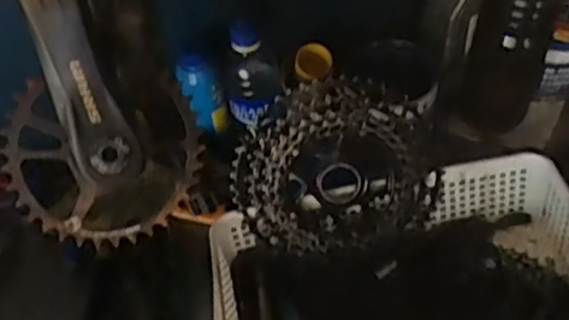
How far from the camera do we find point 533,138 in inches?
30.73

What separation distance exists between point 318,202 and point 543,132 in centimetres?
30.6

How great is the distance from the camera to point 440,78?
2.572ft

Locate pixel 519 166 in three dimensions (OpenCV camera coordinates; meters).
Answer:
(0.224, 0.006, 0.660)

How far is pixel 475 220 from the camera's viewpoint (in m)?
0.697

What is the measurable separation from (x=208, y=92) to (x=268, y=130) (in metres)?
0.134

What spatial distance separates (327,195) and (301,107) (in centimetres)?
9.2

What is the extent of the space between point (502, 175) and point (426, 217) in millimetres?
83

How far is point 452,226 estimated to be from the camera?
699 millimetres

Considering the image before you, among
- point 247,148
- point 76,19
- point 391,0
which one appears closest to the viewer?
point 76,19

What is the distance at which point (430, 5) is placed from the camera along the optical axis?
2.383ft

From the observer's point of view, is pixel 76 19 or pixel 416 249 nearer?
pixel 76 19

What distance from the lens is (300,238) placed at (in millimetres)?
660

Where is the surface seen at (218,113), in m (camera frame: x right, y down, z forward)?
(-0.075, -0.052, 0.766)

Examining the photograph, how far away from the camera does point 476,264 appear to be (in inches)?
26.20

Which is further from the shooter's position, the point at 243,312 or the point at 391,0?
the point at 391,0

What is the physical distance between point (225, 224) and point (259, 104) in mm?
151

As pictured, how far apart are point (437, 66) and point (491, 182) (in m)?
0.165

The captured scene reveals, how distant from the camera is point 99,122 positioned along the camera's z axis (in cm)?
44.6

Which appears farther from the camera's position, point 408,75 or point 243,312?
point 408,75

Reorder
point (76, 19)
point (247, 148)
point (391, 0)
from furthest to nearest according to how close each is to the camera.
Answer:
point (391, 0) > point (247, 148) > point (76, 19)

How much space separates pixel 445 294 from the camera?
2.123 ft

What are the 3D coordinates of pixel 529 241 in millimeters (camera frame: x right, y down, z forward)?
(240, 79, 677)
